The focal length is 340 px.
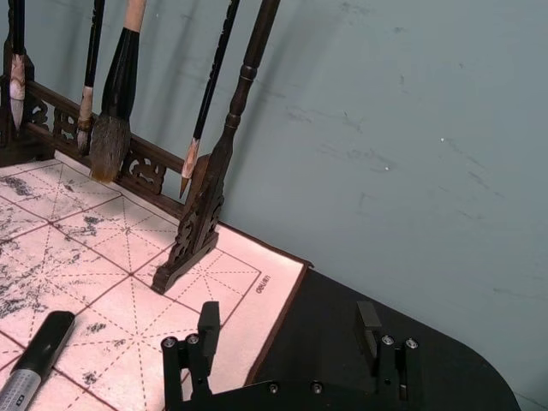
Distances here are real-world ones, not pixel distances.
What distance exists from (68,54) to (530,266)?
24.56 inches

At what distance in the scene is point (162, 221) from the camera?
40.5 centimetres

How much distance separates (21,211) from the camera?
13.11 inches

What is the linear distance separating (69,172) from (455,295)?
0.502 meters

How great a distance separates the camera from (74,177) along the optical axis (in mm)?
419

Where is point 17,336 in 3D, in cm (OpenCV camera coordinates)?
(-17.6, 9.1, 23.1)

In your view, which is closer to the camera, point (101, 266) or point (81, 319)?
point (81, 319)

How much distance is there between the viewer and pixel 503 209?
360 millimetres

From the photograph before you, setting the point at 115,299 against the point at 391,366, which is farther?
the point at 115,299

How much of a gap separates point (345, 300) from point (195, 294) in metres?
0.173

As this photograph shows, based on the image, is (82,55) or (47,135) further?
(82,55)

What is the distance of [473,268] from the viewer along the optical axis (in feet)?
1.277

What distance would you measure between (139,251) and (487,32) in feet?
1.308

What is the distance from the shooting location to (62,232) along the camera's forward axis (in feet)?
1.076

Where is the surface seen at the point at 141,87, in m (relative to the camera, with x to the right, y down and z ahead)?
(-0.165, -0.150, 0.427)

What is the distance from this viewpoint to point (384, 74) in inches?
13.65

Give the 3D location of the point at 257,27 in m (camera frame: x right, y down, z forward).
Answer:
(-0.011, -0.132, 0.248)

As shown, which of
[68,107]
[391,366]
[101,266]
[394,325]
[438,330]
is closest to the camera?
[391,366]

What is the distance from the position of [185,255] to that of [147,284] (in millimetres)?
43

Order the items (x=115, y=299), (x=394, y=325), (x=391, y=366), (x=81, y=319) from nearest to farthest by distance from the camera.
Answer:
(x=391, y=366)
(x=81, y=319)
(x=115, y=299)
(x=394, y=325)

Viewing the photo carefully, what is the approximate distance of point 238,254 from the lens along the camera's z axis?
39.9 cm

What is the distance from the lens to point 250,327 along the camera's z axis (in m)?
0.308

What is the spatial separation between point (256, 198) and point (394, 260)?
0.612 feet
